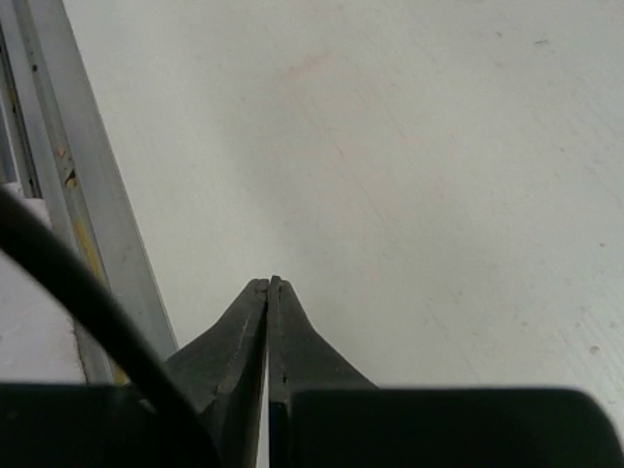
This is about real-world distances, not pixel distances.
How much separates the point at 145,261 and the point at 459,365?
5.15 inches

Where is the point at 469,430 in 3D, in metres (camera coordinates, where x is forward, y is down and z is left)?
(0.033, 0.012, -0.009)

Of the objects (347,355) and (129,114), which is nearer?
(347,355)

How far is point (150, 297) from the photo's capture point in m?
0.220

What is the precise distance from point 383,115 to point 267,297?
142 millimetres

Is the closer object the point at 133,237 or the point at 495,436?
the point at 495,436

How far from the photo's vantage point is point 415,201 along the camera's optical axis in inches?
8.91

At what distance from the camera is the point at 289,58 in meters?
0.269

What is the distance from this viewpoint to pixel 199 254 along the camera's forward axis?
0.736 ft

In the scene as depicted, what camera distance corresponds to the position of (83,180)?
0.252 metres

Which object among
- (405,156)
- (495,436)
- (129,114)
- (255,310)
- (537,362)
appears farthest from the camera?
(129,114)

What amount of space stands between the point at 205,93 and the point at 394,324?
144 mm

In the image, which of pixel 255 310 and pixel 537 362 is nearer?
pixel 255 310

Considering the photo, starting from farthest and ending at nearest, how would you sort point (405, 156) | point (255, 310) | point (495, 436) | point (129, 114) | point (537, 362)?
point (129, 114)
point (405, 156)
point (537, 362)
point (255, 310)
point (495, 436)

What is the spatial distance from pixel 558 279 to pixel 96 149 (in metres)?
0.210

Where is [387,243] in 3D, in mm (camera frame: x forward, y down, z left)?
(219, 4, -30)

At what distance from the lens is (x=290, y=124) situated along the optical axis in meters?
0.251

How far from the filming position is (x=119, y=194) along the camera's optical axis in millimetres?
244

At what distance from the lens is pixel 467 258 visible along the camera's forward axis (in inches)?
8.36

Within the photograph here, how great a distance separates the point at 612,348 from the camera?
19.2 cm

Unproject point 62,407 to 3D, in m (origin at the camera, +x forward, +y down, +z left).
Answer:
(0.033, 0.011, 0.015)

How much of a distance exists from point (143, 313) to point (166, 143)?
3.21 inches

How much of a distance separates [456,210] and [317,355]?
0.143m
